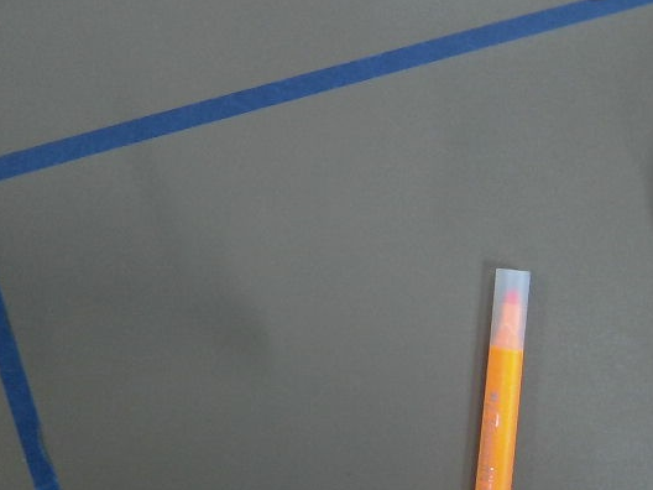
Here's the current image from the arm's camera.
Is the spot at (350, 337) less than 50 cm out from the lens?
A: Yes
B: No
A
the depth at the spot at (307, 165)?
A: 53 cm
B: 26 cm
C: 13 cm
B
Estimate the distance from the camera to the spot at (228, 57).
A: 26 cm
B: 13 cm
A
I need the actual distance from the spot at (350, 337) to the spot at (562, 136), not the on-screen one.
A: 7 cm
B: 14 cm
B
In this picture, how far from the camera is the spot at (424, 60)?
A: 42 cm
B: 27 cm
B
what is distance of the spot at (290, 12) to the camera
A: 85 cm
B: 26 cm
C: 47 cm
B
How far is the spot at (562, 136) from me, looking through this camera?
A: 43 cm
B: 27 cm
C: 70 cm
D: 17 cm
B
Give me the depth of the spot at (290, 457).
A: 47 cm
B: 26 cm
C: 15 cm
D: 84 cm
B
